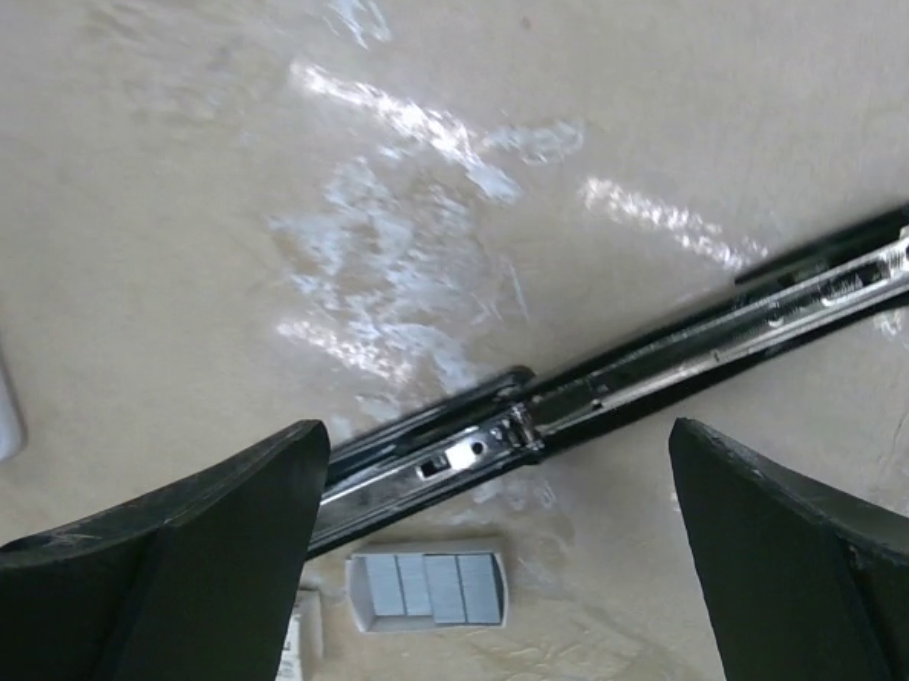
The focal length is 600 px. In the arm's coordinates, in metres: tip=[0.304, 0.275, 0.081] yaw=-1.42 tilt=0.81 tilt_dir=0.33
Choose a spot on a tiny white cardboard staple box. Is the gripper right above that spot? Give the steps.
Tiny white cardboard staple box: pixel (406, 588)
Spot straight below the gripper: (524, 403)
Gap right in the picture ≈ -0.045 m
Gap up in the picture ≈ -0.073 m
Picture right, in the arm's axes = (cos(yaw), sin(yaw)) = (cos(-1.42), sin(-1.42)) = (0.150, -0.989)
Picture up, in the arm's axes = (-sin(yaw), cos(yaw)) = (0.989, 0.150)
Move = gap right · picture right + gap up · picture up = -0.045 · (0.150, -0.989) + (-0.073) · (0.989, 0.150) = (-0.079, 0.034) m
Goal = tip + move = (0.304, 0.275) + (-0.079, 0.034) = (0.225, 0.309) m
Length of the move = √((-0.079)² + 0.034²) = 0.086 m
Lined up (within 0.02 m)? 0.086 ≥ 0.02, so no
